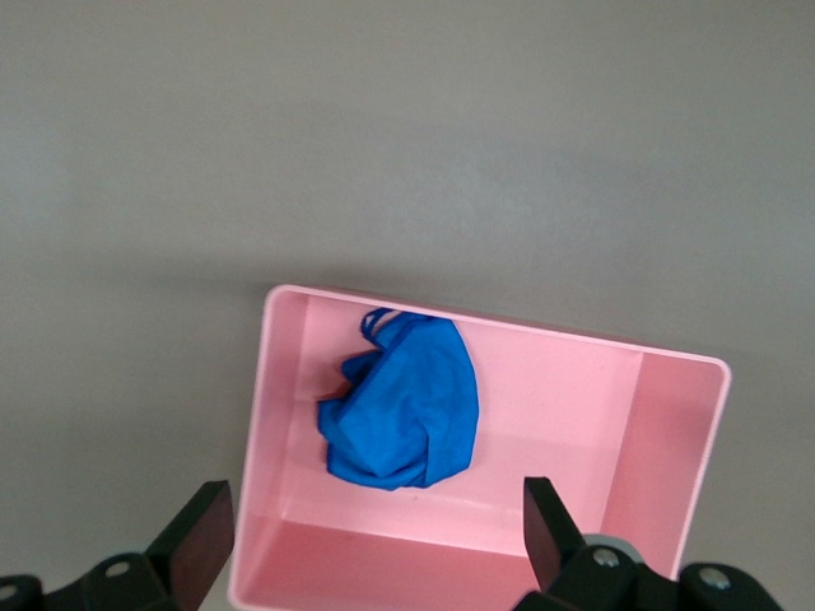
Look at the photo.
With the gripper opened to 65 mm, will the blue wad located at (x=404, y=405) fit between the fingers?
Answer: No.
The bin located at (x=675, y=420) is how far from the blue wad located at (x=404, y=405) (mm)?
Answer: Around 214 mm.
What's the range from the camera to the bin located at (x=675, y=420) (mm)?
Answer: Around 385 mm.
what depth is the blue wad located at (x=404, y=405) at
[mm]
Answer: Around 398 mm.
